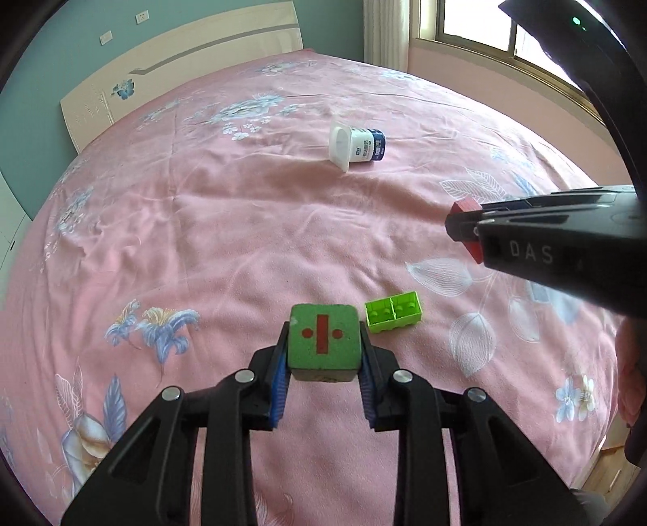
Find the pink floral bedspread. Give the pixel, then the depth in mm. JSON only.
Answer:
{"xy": [202, 227], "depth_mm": 283}

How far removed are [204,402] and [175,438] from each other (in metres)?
0.019

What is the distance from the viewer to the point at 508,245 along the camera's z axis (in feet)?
0.216

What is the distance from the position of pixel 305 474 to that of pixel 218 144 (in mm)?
530

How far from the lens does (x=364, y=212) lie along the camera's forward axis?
0.922 ft

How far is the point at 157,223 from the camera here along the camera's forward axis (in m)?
0.302

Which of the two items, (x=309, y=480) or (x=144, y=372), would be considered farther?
(x=144, y=372)

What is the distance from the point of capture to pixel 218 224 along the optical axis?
0.282m

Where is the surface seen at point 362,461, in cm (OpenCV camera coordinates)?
(2.6, 13.9, 13.8)

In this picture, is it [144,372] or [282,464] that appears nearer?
[282,464]

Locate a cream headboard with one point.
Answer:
(162, 81)

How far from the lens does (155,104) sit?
0.938 m

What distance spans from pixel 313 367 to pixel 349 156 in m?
0.278

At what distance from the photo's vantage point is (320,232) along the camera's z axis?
0.264m

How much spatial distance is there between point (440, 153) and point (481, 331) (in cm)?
29.4

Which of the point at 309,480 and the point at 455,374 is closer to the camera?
the point at 309,480

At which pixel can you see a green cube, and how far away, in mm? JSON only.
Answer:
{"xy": [324, 338], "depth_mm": 98}

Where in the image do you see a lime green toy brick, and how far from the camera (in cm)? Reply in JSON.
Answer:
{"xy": [393, 312], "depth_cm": 18.8}

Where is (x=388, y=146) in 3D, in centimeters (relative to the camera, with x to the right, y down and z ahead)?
(10.0, -19.7, 35.7)

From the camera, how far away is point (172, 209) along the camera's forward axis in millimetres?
316

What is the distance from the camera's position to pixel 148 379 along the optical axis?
17.5cm
